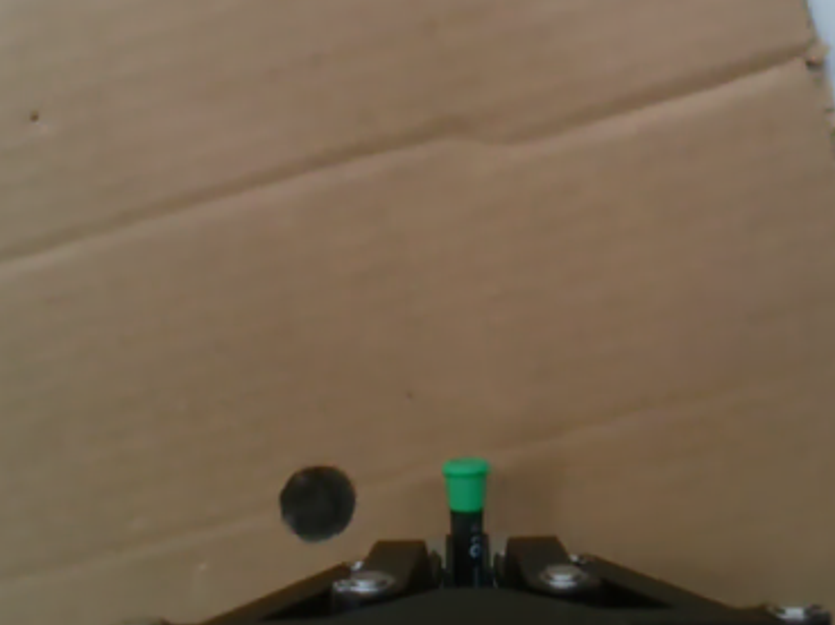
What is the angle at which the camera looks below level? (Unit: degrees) 70
